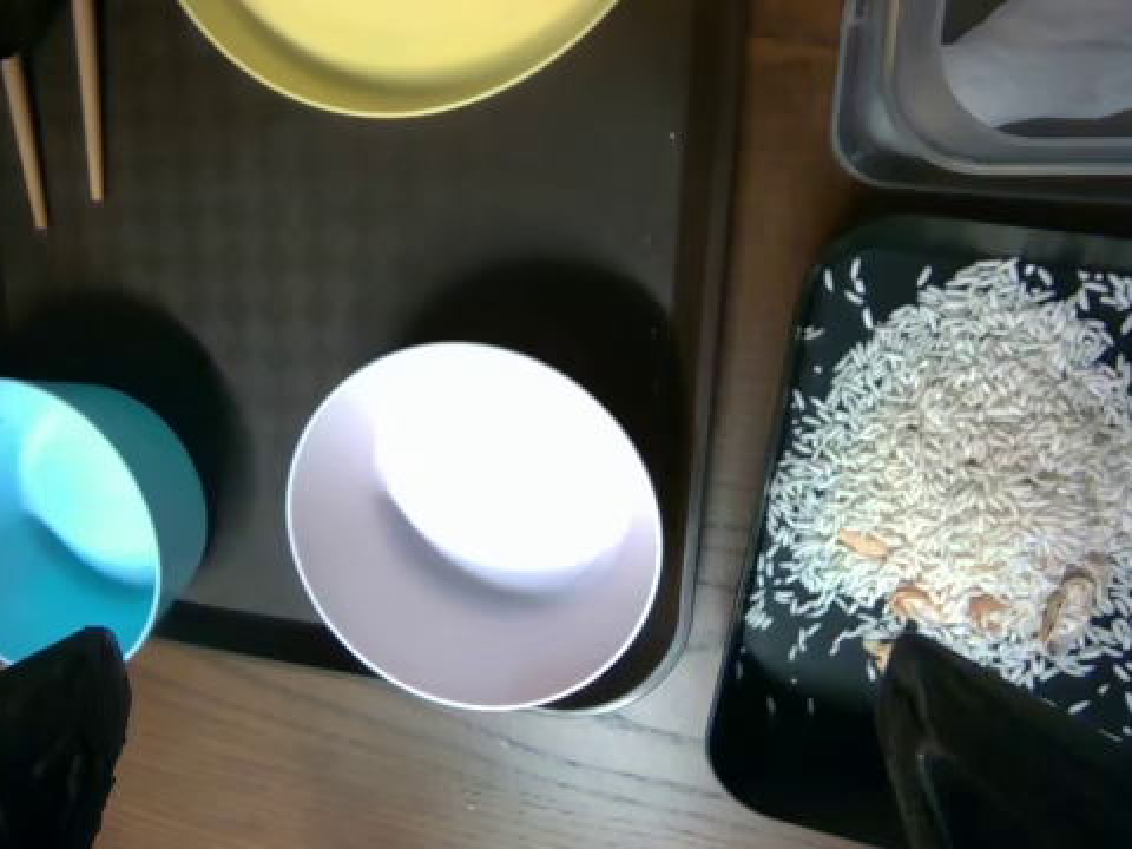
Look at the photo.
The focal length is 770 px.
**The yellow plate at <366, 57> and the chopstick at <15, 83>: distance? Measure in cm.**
About 14.6 centimeters

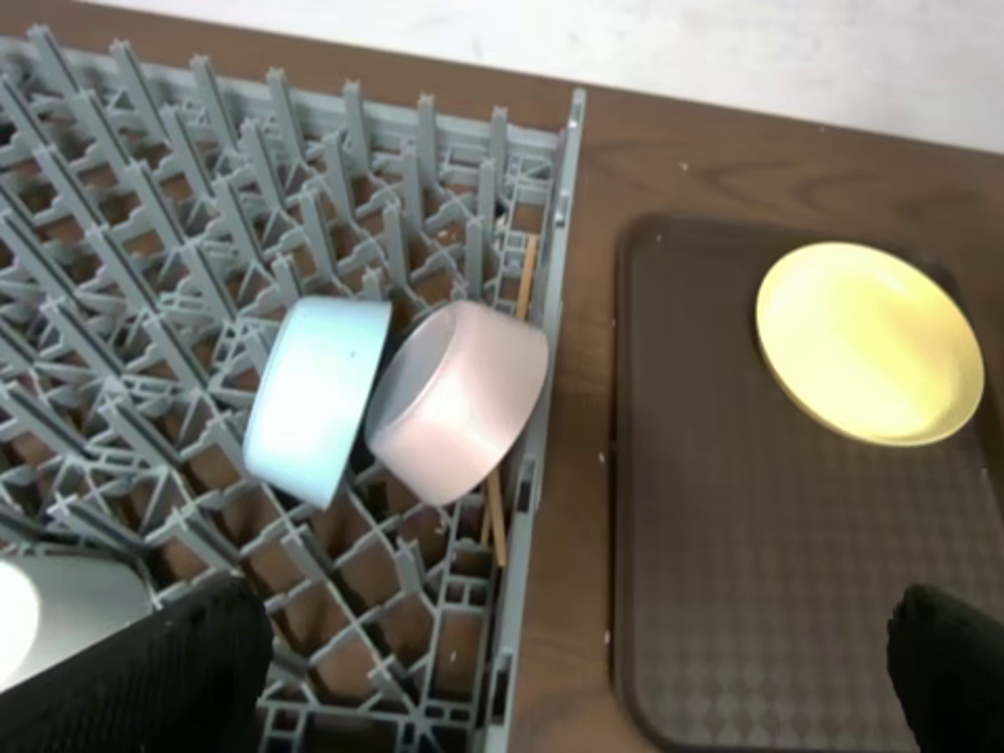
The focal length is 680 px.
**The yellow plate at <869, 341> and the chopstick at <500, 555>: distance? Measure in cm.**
About 36.5 centimeters

